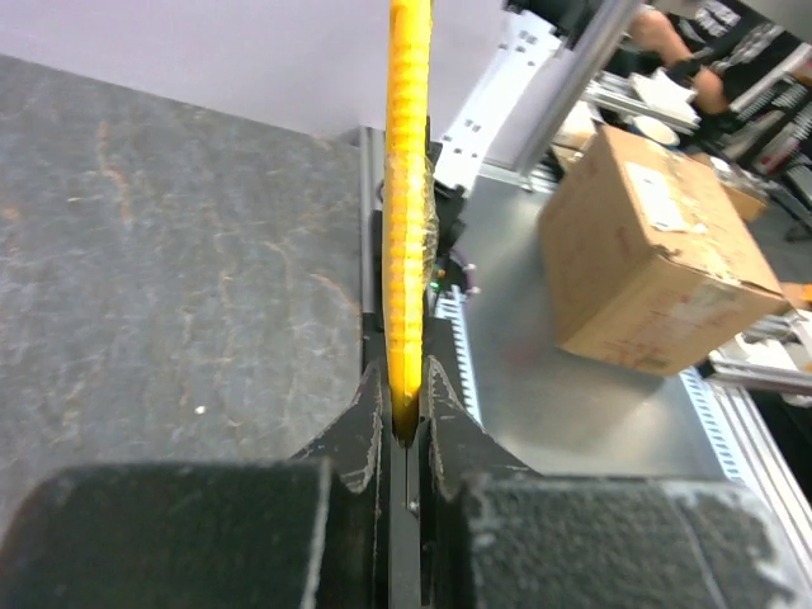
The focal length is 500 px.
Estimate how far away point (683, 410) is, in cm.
66.9
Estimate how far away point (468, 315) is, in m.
0.636
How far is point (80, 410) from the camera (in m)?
0.412
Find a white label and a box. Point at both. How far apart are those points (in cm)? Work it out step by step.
White label: pixel (650, 183), depth ≈ 61.0 cm
Box: pixel (657, 272), depth ≈ 52.8 cm
Gap in the image plane ≈ 11.9 cm
Depth gap = 61.0 - 52.8 = 8.2 cm
Total distance = √(gap in the image plane² + depth gap²) = √(11.9² + 8.2²) = 14.5 cm
